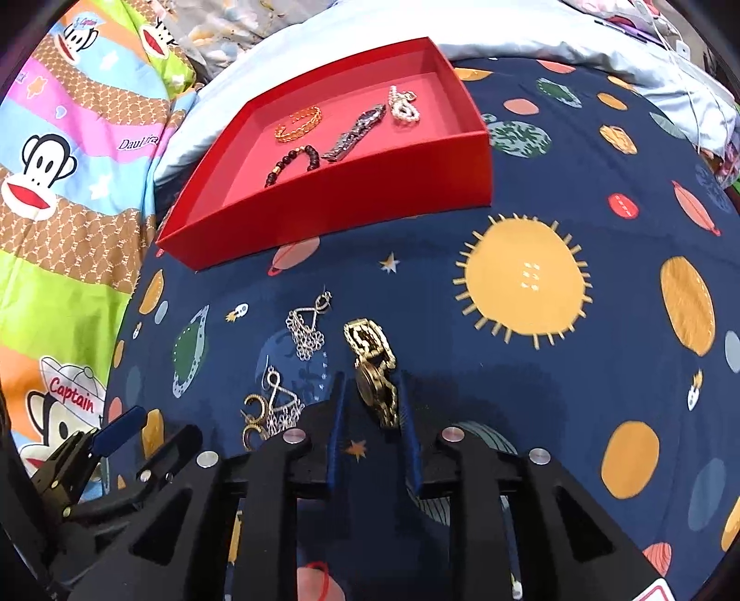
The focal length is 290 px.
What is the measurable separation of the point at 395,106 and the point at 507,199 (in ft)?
0.469

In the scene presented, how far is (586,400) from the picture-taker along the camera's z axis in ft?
0.307

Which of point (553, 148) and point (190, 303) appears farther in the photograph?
point (190, 303)

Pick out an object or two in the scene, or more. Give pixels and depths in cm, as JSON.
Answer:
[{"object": "planet-print bedsheet", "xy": [532, 194], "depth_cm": 13.7}, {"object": "gold watch", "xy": [373, 365], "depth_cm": 12.2}]

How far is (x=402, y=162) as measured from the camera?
0.394 feet

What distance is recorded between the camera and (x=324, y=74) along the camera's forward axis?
0.245 meters

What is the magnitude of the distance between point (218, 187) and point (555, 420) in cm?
32.5

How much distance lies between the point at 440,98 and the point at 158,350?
0.345 meters

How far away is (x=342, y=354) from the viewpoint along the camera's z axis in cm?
14.2

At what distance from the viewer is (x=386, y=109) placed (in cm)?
22.3

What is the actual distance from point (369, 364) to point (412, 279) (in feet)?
0.162

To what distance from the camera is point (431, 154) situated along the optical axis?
0.375 feet

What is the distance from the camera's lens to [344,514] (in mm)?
110

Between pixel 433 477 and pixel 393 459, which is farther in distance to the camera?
pixel 393 459

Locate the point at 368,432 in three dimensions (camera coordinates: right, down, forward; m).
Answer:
(-0.001, 0.056, 0.123)

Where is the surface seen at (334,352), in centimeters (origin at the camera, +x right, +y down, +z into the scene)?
(-1.9, 2.1, 14.4)

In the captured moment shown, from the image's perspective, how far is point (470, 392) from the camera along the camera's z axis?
0.377ft

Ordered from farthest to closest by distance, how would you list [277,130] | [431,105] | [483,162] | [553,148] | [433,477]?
[277,130] > [431,105] > [553,148] > [483,162] > [433,477]
